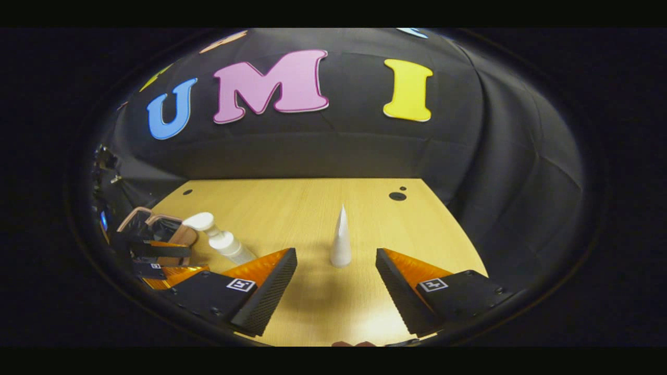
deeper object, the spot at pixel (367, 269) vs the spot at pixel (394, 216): the spot at pixel (394, 216)
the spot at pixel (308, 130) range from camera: 434 mm
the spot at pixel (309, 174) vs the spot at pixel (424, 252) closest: the spot at pixel (424, 252)
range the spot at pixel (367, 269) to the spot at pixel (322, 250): 103 mm
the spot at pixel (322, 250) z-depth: 313 mm
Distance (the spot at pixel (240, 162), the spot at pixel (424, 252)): 668 mm
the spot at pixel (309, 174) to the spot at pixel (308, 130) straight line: 190 mm
